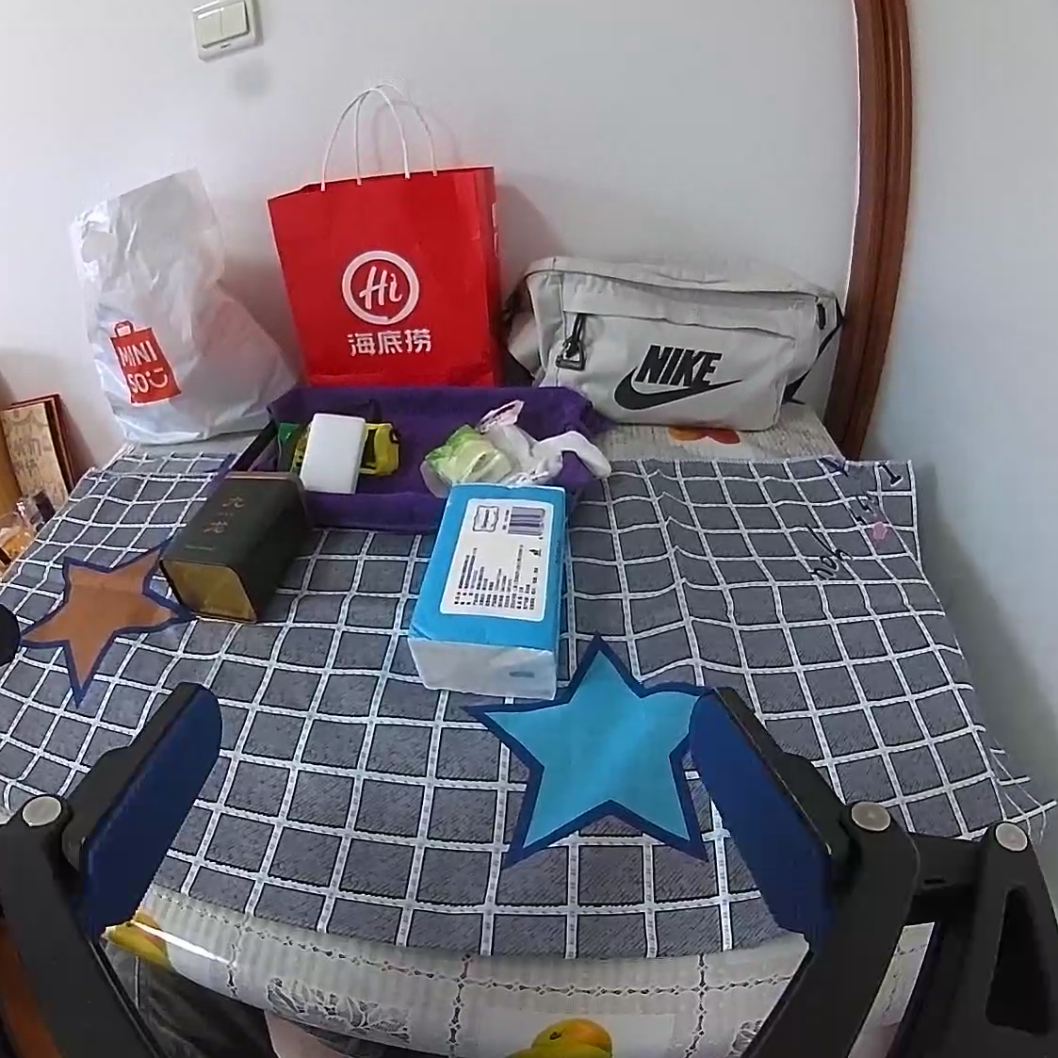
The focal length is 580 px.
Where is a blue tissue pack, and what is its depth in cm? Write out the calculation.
Pixel: (483, 631)
Endpoints: (422, 585), (562, 594)
Size in pixels = √((562 - 422)² + (594 - 585)²) = 140 px
Real size ≈ 9.0 cm
Distance from the camera = focal length × real size / size in pixels = 580 × 9.0 / 140 = 37.3 cm
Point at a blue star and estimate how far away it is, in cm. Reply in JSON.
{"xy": [604, 750], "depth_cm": 32.5}
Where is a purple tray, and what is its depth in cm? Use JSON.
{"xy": [426, 414], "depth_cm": 65.0}
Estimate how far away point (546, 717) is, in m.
0.351
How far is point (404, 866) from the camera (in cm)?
28.2
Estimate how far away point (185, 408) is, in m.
0.621
